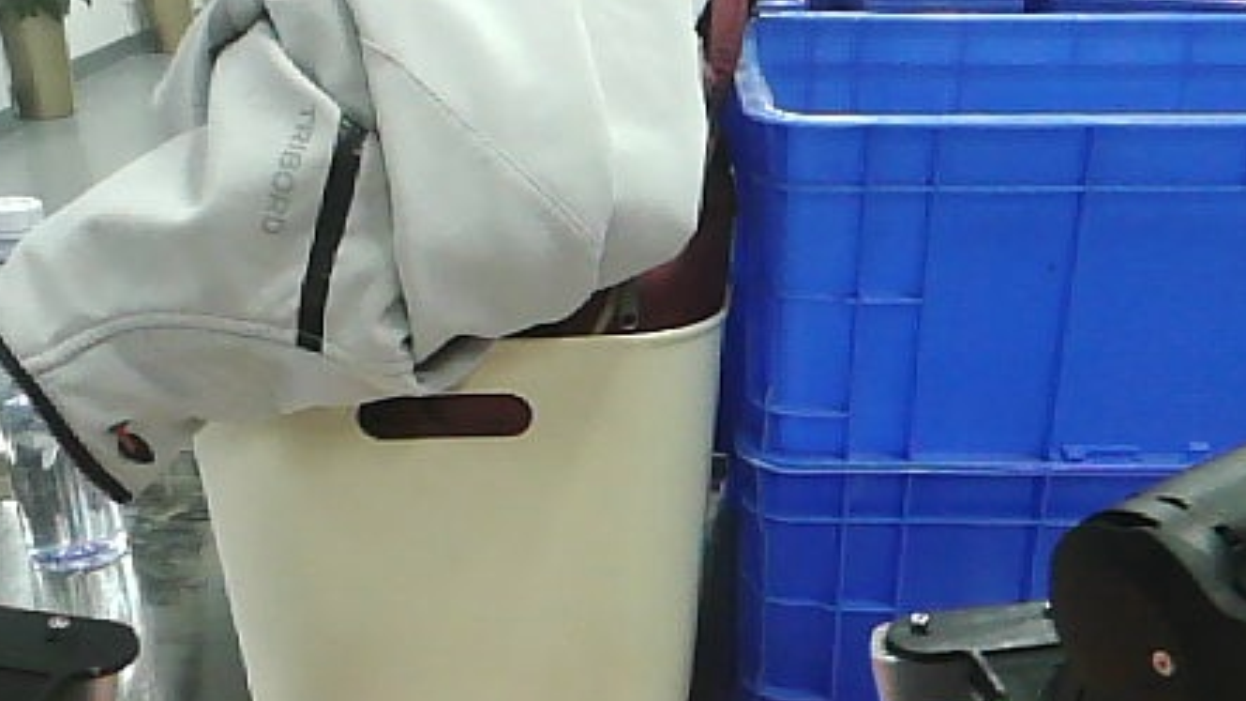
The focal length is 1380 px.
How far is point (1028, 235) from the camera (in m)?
0.602
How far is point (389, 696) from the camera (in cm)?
68.2
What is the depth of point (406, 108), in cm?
48.1
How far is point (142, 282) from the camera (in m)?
0.506
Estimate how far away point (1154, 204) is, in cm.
59.9
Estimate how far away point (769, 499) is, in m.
0.665
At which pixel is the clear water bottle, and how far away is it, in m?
(74, 536), 0.894 m
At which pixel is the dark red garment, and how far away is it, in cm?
(690, 294), 63.8 cm
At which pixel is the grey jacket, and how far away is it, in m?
(409, 114), 0.481 m
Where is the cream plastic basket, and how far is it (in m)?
(504, 550), 0.650 m
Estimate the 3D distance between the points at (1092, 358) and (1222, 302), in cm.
6.1
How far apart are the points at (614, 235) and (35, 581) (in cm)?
55.2
